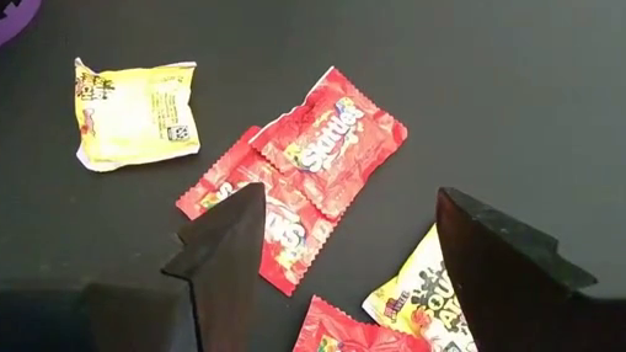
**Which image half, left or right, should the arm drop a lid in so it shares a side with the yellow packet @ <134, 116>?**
Left

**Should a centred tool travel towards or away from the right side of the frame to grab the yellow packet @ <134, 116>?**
Away from

